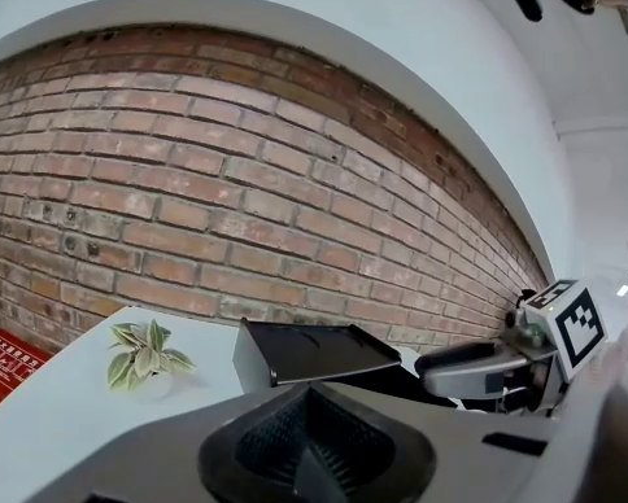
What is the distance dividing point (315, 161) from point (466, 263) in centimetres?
66.7

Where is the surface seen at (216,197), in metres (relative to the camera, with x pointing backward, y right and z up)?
(-0.373, -0.198, 0.115)

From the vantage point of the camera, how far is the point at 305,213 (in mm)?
438

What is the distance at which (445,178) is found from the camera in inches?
23.05

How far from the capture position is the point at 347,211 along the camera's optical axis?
47.1 centimetres

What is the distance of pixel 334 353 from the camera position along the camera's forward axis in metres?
0.264

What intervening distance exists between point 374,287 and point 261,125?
48.1cm

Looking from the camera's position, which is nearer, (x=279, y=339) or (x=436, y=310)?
(x=279, y=339)

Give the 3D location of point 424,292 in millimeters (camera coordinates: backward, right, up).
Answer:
(-583, 362, -125)

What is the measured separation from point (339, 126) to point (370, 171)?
0.136 m

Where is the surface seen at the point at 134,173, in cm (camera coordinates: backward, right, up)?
(-31.0, -36.8, 17.8)

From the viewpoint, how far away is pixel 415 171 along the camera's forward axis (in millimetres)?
538

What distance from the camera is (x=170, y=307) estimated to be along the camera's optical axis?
1.139ft

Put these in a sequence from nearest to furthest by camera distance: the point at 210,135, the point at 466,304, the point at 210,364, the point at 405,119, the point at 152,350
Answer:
the point at 152,350 < the point at 210,364 < the point at 210,135 < the point at 405,119 < the point at 466,304

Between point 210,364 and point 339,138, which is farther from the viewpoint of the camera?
point 339,138

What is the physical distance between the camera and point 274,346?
0.232 meters

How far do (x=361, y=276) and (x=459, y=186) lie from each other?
520 millimetres

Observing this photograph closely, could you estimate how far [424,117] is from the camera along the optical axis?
0.488 m

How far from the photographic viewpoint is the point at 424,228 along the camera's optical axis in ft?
1.845

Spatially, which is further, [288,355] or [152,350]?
[288,355]

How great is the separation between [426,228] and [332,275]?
13.43 inches

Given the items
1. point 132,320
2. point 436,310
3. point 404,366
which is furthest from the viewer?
point 436,310

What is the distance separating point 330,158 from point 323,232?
6.97 inches
